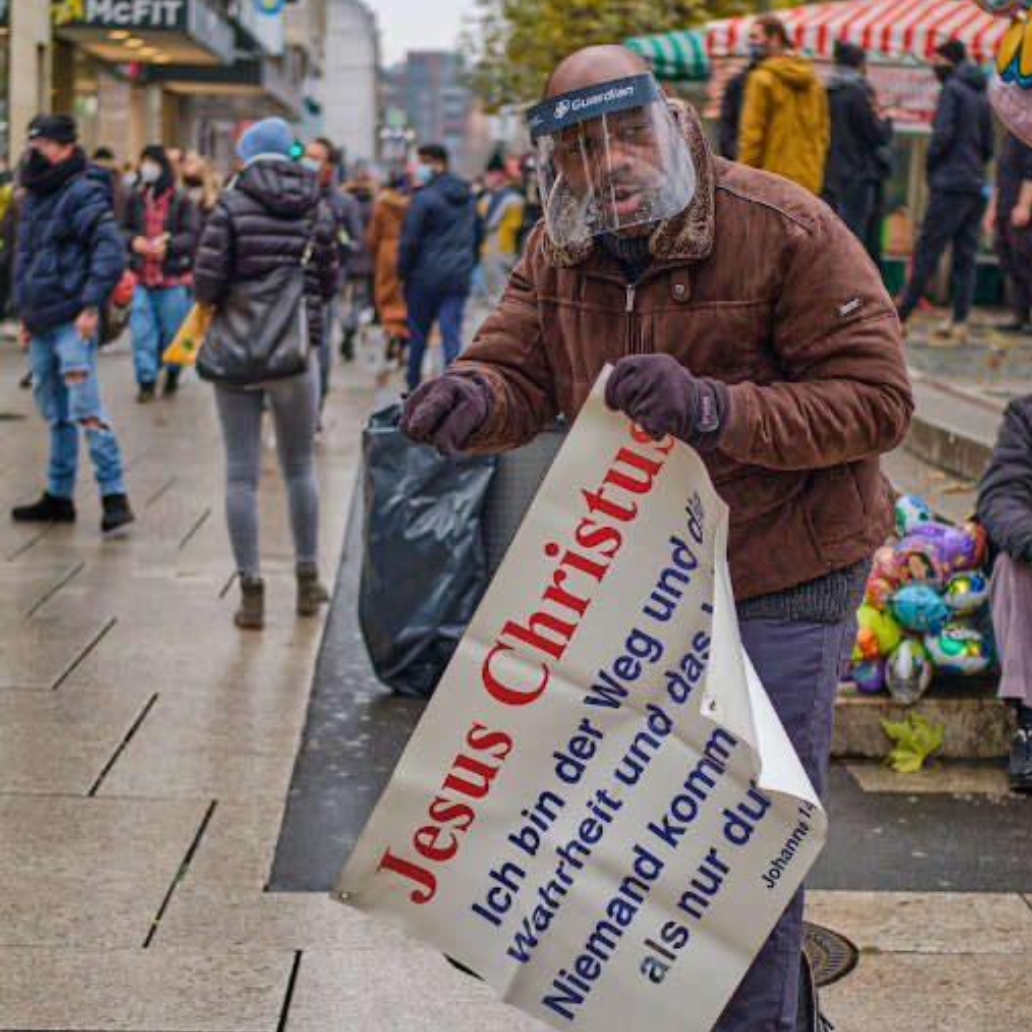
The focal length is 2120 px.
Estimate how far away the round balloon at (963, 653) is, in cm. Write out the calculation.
Edge pixels: (925, 649), (993, 649)
Real span ~ 20.1 cm
Span in pixels = 993 - 925 = 68 px
Distance from the camera = focal length * real span / span in pixels = 2120 * 20.1 / 68 = 626.6 cm
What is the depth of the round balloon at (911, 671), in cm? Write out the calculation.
Edge pixels: (908, 637), (908, 705)
Real span ~ 20.1 cm
Span in pixels = 705 - 637 = 68 px
Distance from the camera = focal length * real span / span in pixels = 2120 * 20.1 / 68 = 626.6 cm
